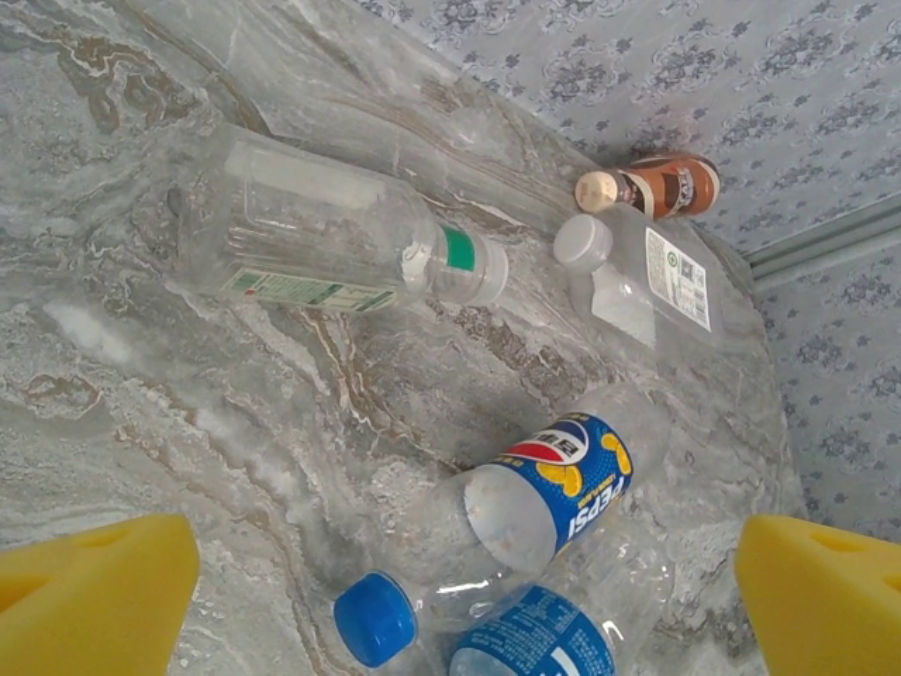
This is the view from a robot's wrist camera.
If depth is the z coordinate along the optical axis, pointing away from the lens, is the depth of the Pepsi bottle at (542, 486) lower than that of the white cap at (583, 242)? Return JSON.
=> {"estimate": "yes"}
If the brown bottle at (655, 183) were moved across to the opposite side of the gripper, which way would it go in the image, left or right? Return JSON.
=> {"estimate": "left"}
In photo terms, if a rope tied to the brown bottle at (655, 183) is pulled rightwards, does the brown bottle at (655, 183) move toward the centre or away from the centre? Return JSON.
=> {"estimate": "away from the centre"}
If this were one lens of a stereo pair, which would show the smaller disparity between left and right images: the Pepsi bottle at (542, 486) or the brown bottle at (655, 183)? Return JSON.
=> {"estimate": "the brown bottle"}
